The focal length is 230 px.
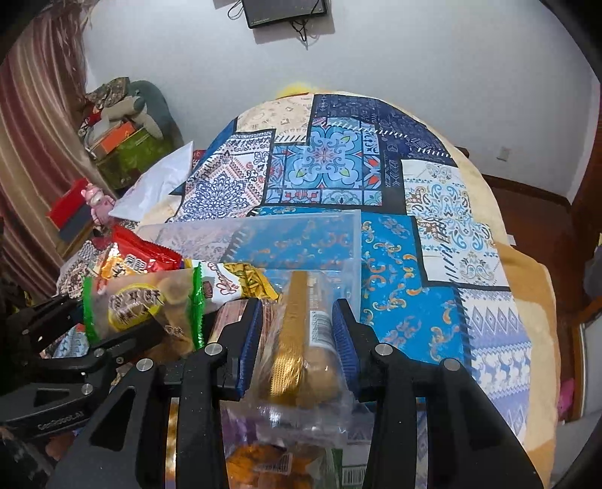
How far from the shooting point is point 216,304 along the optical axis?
17.4 cm

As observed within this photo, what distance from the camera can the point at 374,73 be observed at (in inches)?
34.04

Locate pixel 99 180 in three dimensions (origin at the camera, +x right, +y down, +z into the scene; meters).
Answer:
(-1.385, -0.494, 1.172)

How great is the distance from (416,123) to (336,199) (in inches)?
11.79

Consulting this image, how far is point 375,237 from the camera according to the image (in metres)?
0.251

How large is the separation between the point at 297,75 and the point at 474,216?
114.3 cm

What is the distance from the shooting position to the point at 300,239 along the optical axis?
269 mm

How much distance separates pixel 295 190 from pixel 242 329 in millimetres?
316

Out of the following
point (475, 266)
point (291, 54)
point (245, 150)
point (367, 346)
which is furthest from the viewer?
point (291, 54)

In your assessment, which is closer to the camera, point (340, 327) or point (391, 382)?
point (391, 382)

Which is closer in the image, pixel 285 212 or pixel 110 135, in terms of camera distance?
pixel 285 212

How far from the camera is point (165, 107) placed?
1.163 metres

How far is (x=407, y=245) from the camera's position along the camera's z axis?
9.28 inches

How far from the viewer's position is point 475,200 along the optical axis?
289 mm

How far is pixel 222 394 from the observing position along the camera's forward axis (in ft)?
0.210

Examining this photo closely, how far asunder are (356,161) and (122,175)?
1511 mm

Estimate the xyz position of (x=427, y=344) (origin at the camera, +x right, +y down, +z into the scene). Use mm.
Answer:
(110, 79, 159)

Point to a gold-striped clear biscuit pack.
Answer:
[297,339]
